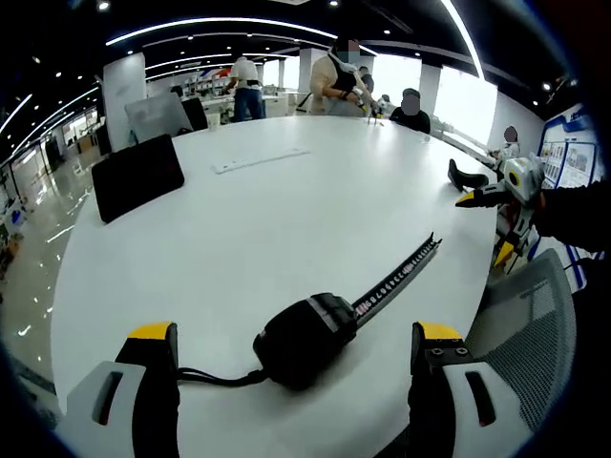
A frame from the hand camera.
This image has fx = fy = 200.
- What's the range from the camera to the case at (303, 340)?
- 11.6 cm
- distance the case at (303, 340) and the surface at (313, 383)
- 8.9 cm
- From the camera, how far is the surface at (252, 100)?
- 214.5 cm
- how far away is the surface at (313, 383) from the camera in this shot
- 15.7 cm
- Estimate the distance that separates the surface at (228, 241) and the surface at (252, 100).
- 256.0 cm
